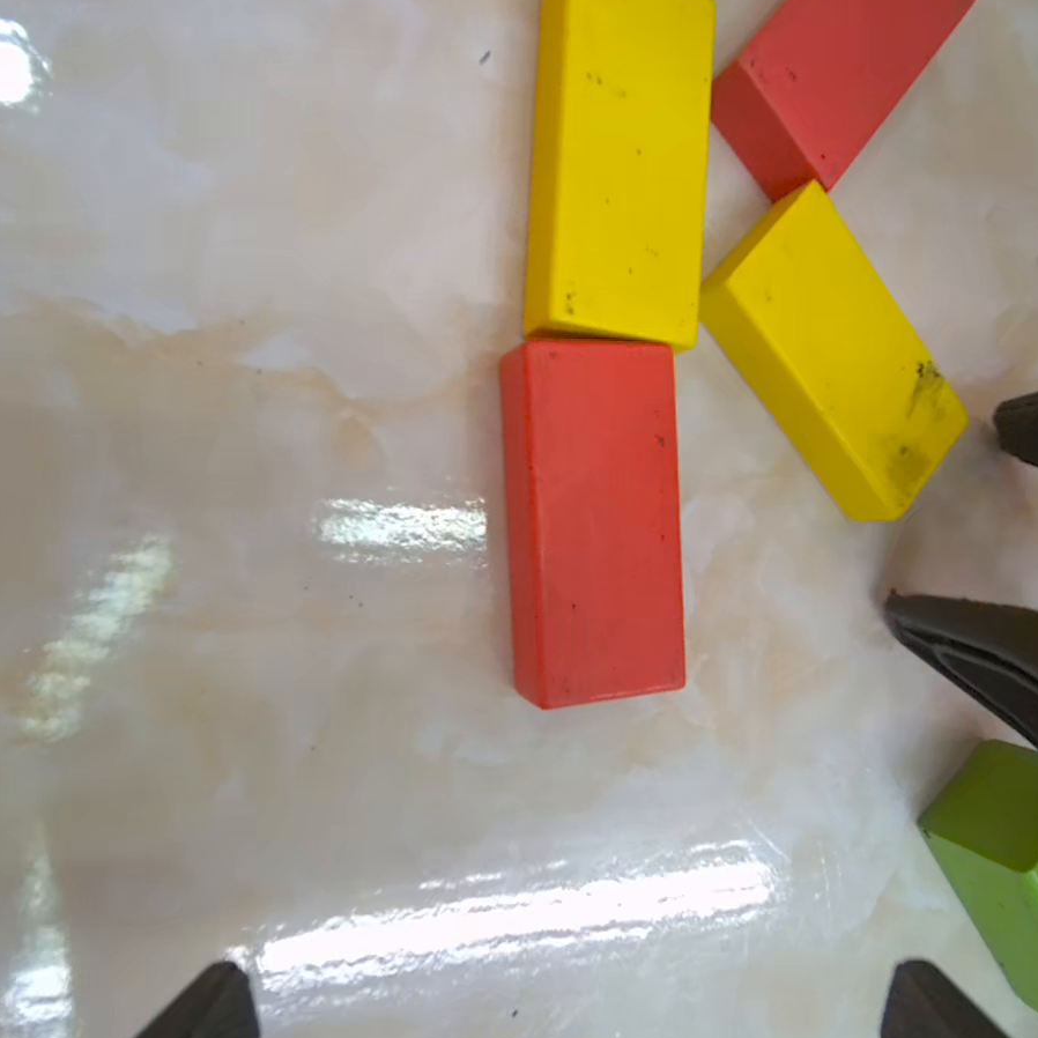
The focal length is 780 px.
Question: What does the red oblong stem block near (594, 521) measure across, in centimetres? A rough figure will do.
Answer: 3 cm

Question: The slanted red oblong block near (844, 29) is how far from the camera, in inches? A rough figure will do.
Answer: 6 in

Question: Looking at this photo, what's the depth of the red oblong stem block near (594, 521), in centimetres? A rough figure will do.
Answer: 14 cm

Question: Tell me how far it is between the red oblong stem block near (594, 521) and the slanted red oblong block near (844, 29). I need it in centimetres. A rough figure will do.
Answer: 11 cm

